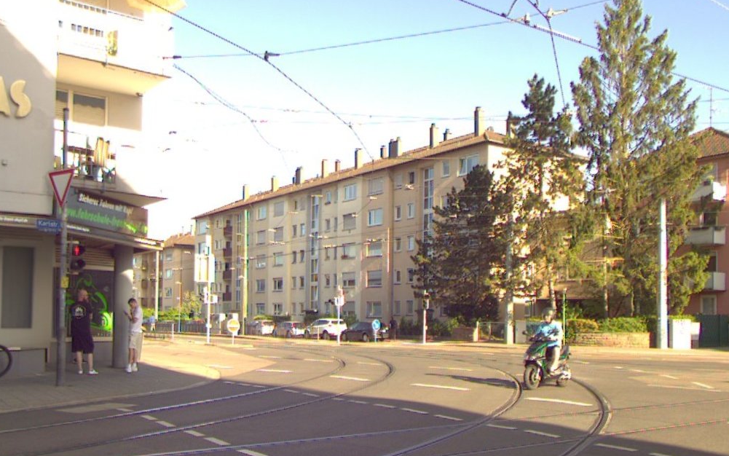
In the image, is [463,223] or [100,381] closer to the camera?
[100,381]

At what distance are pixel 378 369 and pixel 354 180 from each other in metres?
53.4

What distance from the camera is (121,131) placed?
58.6ft

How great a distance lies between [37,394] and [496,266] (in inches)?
1581

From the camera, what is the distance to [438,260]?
199ft

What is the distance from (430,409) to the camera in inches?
406

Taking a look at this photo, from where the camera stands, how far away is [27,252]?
15.1 meters

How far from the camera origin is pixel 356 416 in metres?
9.26

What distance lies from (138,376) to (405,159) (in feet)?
172

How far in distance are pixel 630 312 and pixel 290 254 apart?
1695 inches

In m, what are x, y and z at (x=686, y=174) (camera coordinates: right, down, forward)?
(17.38, -2.66, 42.53)

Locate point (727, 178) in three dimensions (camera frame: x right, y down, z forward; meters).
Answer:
(23.06, -2.85, 50.38)

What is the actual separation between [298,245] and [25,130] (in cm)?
6510

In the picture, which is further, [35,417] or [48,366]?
[48,366]

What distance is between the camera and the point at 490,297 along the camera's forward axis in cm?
5386

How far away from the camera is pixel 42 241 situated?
15.7 metres

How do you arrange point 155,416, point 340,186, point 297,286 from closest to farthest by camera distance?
point 155,416
point 340,186
point 297,286

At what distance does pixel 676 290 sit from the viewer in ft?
144

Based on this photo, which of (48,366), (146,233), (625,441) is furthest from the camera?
(146,233)

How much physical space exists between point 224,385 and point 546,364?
6.94 m

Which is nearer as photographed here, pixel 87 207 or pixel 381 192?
pixel 87 207

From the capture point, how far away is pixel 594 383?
15.3m

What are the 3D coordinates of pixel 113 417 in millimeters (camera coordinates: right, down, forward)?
(-3159, 2287, 8556)
